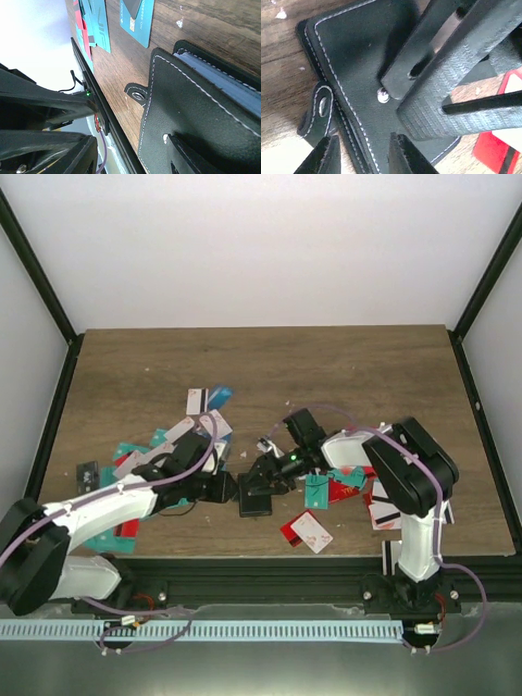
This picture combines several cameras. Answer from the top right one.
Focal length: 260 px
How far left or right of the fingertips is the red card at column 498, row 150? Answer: Right: 11 cm
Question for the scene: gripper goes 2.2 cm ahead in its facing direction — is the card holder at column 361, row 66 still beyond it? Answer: Yes
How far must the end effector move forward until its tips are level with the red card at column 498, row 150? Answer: 9 cm
